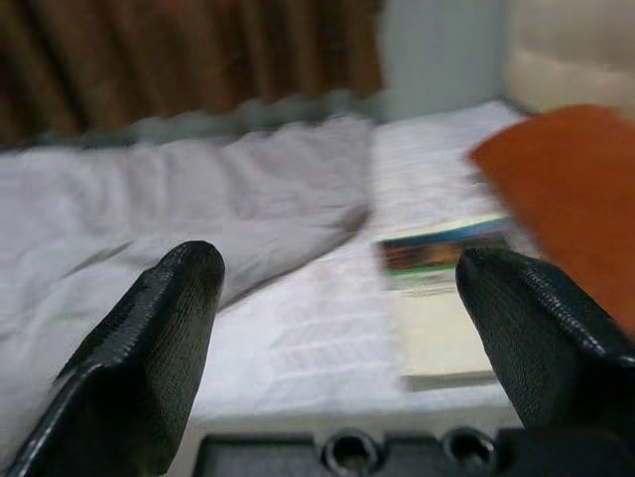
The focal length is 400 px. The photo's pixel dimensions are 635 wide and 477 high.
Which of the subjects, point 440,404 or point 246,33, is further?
point 246,33

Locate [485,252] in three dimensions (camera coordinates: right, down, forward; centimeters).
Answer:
(4.0, 0.4, 9.6)

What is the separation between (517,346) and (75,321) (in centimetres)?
55.0

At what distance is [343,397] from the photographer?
1.443 feet

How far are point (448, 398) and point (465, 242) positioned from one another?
0.852 ft

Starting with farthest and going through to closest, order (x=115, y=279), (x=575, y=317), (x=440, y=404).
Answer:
(x=115, y=279) > (x=440, y=404) > (x=575, y=317)

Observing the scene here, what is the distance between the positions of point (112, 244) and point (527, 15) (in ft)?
3.341

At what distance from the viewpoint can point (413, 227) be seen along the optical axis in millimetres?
685

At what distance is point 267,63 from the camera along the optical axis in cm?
107.9

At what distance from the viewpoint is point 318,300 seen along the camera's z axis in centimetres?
55.7

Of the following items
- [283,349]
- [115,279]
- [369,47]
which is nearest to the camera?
[283,349]

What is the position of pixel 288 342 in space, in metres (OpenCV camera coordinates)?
(-0.036, 0.133, 0.504)

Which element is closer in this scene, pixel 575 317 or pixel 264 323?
pixel 575 317

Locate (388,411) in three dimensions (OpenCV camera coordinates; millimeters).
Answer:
(75, 187, 428)

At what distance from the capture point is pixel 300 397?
17.61 inches

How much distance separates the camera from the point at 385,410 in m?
0.428

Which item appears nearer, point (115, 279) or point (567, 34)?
point (115, 279)

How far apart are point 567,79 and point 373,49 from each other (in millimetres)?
452

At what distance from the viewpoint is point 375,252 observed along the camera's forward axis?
634 millimetres

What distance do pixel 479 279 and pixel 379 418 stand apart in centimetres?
38.4

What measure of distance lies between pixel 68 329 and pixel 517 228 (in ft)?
2.060

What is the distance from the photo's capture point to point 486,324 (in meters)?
0.091

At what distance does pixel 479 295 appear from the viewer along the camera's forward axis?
0.094 m
